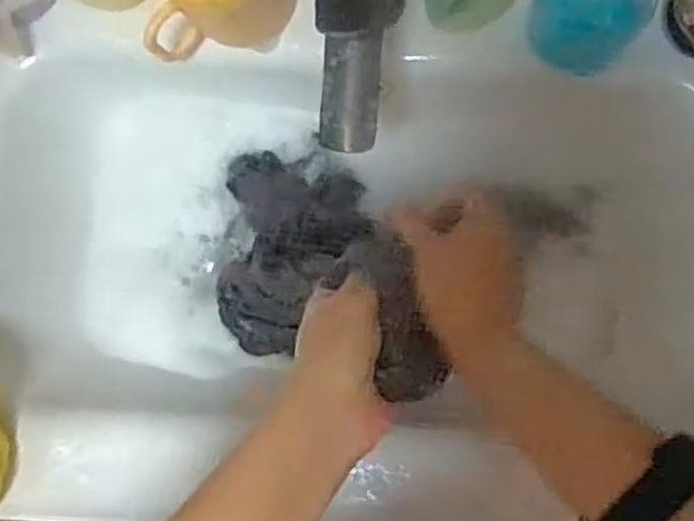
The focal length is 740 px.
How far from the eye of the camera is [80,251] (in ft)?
2.17

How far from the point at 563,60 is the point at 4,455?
0.50 m

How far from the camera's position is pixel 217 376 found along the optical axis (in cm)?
66.6

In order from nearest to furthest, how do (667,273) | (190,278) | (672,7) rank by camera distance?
(672,7)
(667,273)
(190,278)

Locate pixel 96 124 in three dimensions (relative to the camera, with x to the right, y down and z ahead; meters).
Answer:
(-0.209, -0.118, 0.655)

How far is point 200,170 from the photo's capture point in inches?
26.94

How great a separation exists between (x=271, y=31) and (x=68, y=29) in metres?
0.16

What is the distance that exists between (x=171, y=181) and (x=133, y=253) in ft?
0.23

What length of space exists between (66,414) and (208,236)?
183 millimetres

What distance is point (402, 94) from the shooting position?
639 mm

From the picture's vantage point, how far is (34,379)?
63.2 cm

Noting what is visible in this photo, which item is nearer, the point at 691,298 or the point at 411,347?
the point at 411,347

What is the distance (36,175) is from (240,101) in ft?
0.58

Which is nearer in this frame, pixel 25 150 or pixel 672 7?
pixel 672 7

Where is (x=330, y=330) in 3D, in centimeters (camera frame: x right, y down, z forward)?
(-0.7, 3.7, 40.7)

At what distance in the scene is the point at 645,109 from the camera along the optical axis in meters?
0.61

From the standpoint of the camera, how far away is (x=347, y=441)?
1.283ft

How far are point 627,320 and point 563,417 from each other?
11.92 inches

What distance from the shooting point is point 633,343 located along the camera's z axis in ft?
2.09

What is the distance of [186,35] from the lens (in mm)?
602

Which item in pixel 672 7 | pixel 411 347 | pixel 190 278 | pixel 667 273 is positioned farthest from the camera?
pixel 190 278

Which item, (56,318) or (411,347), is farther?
(56,318)

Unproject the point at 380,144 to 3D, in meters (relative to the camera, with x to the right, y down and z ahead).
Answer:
(0.032, -0.106, 0.660)
